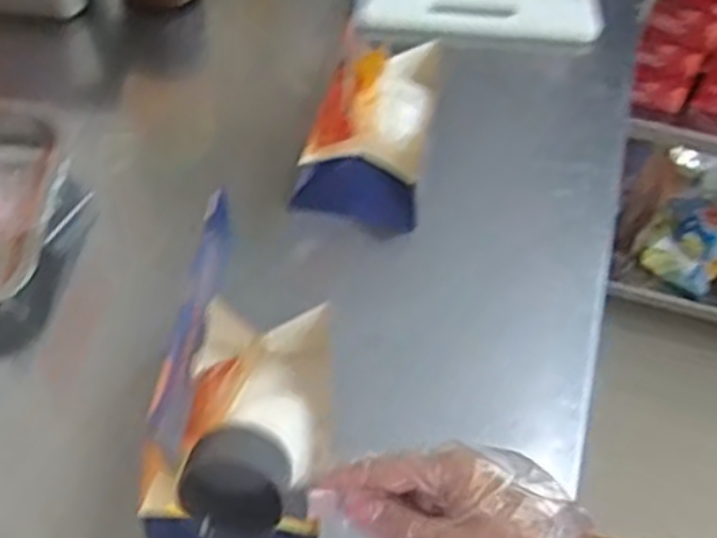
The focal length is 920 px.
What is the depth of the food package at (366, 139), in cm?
77.9
